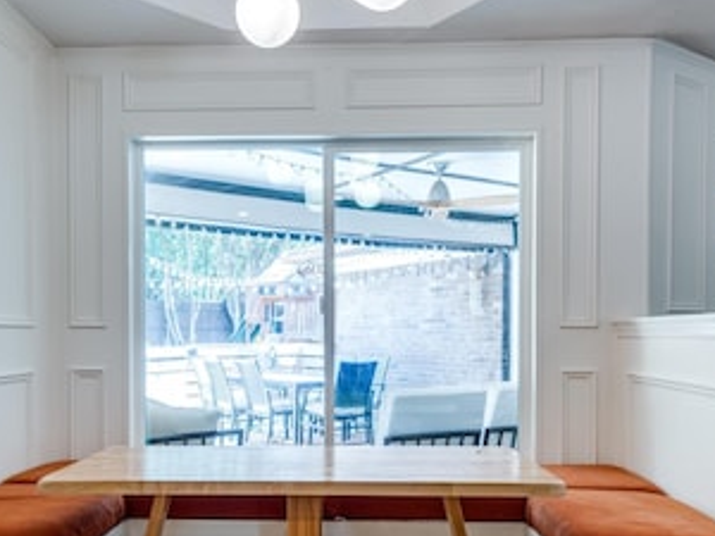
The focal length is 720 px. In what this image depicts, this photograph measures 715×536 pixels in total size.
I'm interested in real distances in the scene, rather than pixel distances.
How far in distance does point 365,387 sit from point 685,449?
1.25 m

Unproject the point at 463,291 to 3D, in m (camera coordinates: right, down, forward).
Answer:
(0.45, 0.11, 3.19)

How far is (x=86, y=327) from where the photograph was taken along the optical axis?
2953mm

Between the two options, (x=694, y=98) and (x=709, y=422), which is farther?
(x=694, y=98)

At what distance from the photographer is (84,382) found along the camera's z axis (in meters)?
2.93

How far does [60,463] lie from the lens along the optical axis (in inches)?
111

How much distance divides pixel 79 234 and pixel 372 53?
143cm

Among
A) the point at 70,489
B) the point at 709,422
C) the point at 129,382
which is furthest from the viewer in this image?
the point at 129,382

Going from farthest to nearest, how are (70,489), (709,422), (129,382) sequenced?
(129,382) > (709,422) > (70,489)

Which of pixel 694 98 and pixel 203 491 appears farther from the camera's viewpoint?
pixel 694 98

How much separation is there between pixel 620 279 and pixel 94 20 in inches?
91.2

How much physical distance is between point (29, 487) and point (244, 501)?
752mm

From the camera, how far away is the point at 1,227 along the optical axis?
260cm

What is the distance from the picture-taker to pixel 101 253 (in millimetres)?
2983

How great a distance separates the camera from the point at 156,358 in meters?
3.07

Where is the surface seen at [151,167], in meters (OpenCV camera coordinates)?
(-0.91, -0.43, 3.15)

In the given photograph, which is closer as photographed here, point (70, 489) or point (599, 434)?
point (70, 489)

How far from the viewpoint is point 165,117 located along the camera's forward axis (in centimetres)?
305

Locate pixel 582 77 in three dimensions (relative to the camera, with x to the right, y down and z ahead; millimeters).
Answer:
(897, -754, 3127)

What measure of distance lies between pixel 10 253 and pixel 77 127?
2.15 ft

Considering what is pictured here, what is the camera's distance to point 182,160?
317 centimetres

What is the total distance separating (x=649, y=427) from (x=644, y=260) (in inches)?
28.1

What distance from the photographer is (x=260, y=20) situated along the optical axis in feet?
6.05
